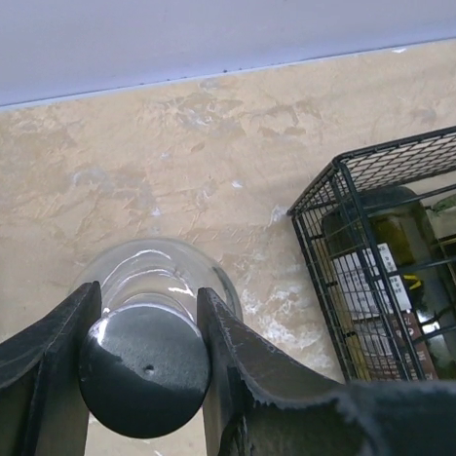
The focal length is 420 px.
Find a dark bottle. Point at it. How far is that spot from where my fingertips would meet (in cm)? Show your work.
Where the fingertips would meet: at (150, 293), depth: about 14.8 cm
Dark bottle: at (450, 361), depth: about 26.4 cm
Forward = object depth - fingertip depth = 26.4 - 14.8 = 11.6 cm
Right of the fingertips: about 18.5 cm
Down from the fingertips: about 6.3 cm
Distance = sqrt(forward^2 + right^2 + down^2) = sqrt(11.6^2 + 18.5^2 + 6.3^2) = 22.7 cm
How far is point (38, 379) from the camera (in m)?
0.07
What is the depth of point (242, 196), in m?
0.38
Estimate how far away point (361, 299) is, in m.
0.29
